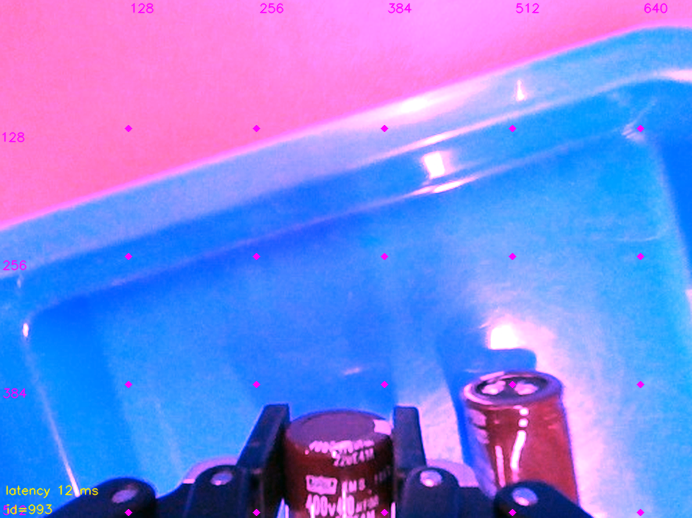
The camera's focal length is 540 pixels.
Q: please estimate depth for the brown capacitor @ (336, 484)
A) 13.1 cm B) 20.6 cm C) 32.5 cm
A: A) 13.1 cm
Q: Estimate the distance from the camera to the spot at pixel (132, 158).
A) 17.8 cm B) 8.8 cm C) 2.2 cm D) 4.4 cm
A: A) 17.8 cm
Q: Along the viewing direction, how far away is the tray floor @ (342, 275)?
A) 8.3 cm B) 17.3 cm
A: B) 17.3 cm
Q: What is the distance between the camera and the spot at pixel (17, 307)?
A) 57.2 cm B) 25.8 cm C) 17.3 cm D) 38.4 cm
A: C) 17.3 cm
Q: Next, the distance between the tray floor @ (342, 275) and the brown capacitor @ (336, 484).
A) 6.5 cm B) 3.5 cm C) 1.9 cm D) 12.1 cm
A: A) 6.5 cm
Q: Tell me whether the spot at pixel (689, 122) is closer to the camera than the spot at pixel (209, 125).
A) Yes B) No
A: A) Yes
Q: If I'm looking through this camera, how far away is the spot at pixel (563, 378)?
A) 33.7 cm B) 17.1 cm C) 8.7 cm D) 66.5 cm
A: B) 17.1 cm
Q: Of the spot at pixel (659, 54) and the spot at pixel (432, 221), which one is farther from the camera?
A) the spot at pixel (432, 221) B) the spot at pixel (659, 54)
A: A) the spot at pixel (432, 221)
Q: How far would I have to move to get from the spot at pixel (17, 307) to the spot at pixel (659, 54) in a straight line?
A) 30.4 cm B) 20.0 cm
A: B) 20.0 cm
